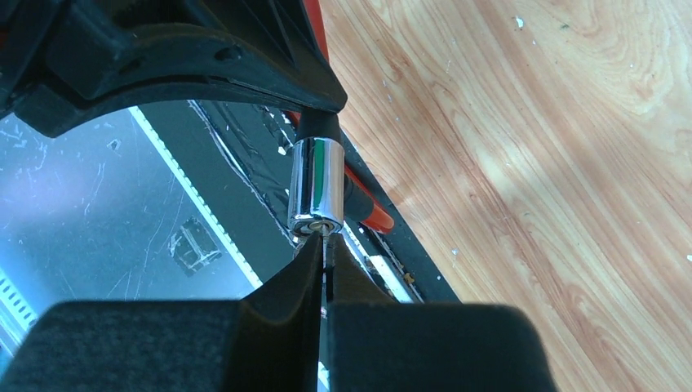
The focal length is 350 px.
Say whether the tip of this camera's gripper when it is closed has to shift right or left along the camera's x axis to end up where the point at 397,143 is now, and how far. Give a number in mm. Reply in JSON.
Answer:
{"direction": "right", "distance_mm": 46}

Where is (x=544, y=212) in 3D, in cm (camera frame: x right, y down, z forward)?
(14.1, 1.3, 24.4)

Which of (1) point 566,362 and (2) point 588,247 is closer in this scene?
(2) point 588,247

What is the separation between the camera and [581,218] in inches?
9.38

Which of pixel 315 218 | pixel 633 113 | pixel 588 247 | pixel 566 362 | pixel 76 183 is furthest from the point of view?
pixel 76 183

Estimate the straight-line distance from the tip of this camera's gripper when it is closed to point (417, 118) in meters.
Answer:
0.14

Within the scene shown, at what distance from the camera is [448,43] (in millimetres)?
235

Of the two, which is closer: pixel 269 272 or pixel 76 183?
pixel 269 272

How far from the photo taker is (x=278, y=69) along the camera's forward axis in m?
0.13

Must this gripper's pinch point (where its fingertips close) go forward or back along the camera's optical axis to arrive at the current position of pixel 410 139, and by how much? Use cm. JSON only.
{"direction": "forward", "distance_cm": 11.0}

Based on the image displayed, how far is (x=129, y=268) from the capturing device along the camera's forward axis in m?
0.38

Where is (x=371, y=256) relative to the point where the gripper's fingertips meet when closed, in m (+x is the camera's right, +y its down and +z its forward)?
(0.030, 0.033, 0.145)

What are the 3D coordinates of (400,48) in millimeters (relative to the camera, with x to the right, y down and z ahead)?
(40, -102, 244)

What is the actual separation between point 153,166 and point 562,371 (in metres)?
0.39

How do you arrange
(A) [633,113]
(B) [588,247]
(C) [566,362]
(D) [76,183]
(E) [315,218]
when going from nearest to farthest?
(E) [315,218], (A) [633,113], (B) [588,247], (C) [566,362], (D) [76,183]

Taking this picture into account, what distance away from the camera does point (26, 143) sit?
1.244ft

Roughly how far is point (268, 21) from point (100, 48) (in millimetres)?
77

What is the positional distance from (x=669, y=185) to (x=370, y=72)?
0.676 ft

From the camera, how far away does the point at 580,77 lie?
0.713 feet

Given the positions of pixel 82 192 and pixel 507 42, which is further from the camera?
pixel 82 192

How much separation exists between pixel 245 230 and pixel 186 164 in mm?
81

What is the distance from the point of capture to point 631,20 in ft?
0.67

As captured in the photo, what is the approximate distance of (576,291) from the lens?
25.2 centimetres

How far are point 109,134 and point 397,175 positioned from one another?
28.3 cm

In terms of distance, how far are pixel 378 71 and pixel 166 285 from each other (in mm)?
308

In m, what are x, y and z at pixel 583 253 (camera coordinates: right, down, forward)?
(0.168, 0.042, 0.244)

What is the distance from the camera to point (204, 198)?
0.33m
